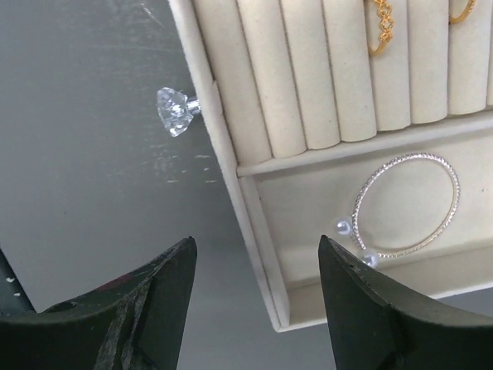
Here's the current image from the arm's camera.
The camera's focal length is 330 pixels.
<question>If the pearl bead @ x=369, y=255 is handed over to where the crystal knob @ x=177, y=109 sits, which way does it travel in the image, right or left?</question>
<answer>left</answer>
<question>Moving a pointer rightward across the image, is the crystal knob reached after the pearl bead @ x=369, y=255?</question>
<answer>no</answer>
